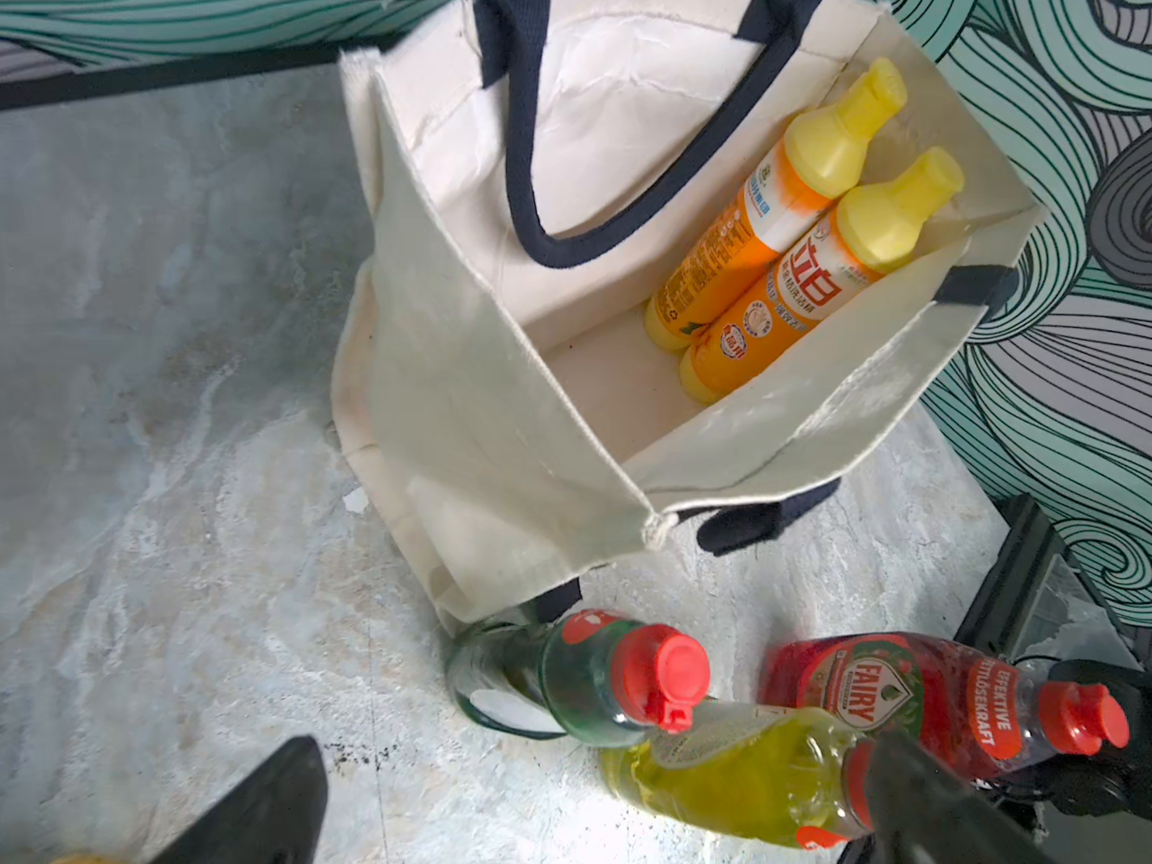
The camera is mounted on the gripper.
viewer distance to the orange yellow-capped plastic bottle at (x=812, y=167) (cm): 33
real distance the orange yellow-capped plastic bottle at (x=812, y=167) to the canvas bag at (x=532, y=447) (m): 0.28
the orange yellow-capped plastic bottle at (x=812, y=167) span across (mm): 50
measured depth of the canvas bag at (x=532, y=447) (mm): 157
